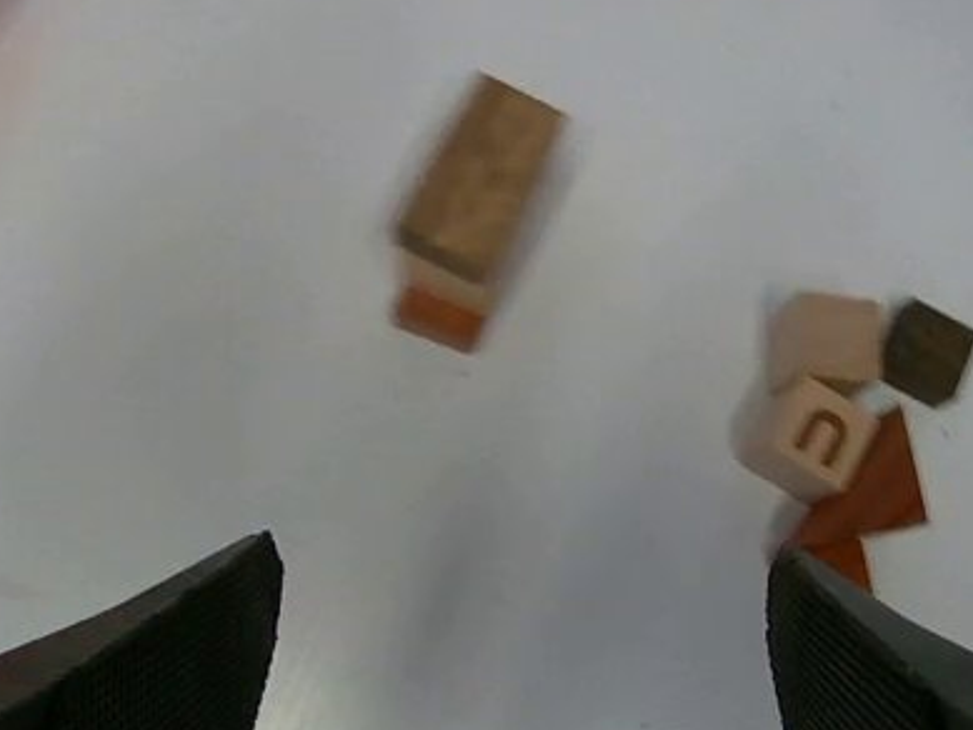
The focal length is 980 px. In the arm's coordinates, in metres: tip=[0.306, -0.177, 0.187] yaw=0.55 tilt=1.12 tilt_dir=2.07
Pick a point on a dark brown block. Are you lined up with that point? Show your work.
Dark brown block: at (929, 346)
Spot straight below the gripper: (484, 625)
Gap right in the picture ≈ 0.158 m
Gap up in the picture ≈ 0.100 m
Picture right, in the arm's axes = (cos(yaw), sin(yaw)) = (cos(0.55), sin(0.55)) = (0.853, 0.523)
Picture up, in the arm's axes = (-sin(yaw), cos(yaw)) = (-0.523, 0.853)
Move = gap right × picture right + gap up × picture up = 0.158 × (0.853, 0.523) + 0.100 × (-0.523, 0.853) = (0.082, 0.168) m
Target = tip + move = (0.306, -0.177) + (0.082, 0.168) = (0.388, -0.009) m
Length of the move = √(0.082² + 0.168²) = 0.187 m
Lined up (within 0.02 m)? 0.187 ≥ 0.02, so no
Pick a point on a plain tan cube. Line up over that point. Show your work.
Plain tan cube: at (806, 446)
Spot straight below the gripper: (484, 625)
Gap right in the picture ≈ 0.104 m
Gap up in the picture ≈ 0.058 m
Picture right, in the arm's axes = (cos(yaw), sin(yaw)) = (cos(0.55), sin(0.55)) = (0.853, 0.523)
Picture up, in the arm's axes = (-sin(yaw), cos(yaw)) = (-0.523, 0.853)
Move = gap right × picture right + gap up × picture up = 0.104 × (0.853, 0.523) + 0.058 × (-0.523, 0.853) = (0.058, 0.104) m
Target = tip + move = (0.306, -0.177) + (0.058, 0.104) = (0.364, -0.073) m
Length of the move = √(0.058² + 0.104²) = 0.119 m
Lined up to begin with (within 0.02 m)? 0.119 ≥ 0.02, so no
